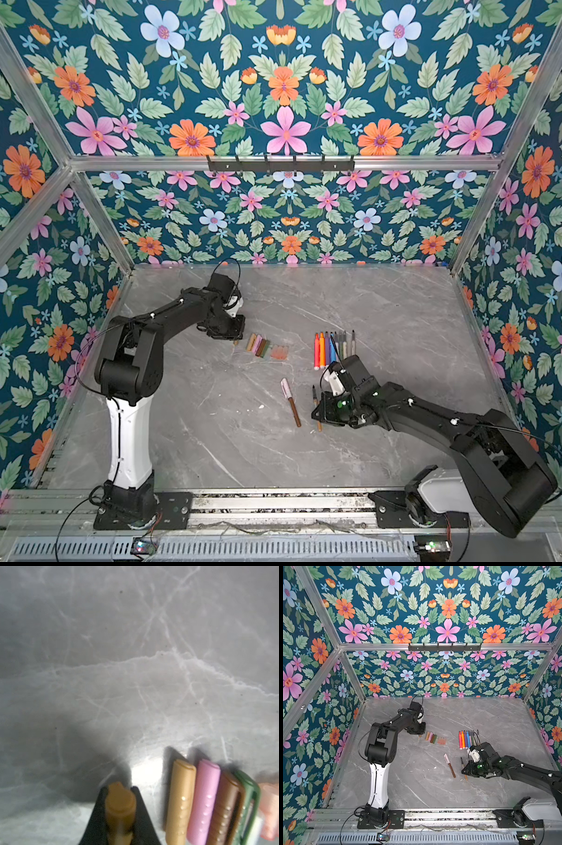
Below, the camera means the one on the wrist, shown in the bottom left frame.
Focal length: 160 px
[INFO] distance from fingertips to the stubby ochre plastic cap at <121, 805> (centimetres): 2.9
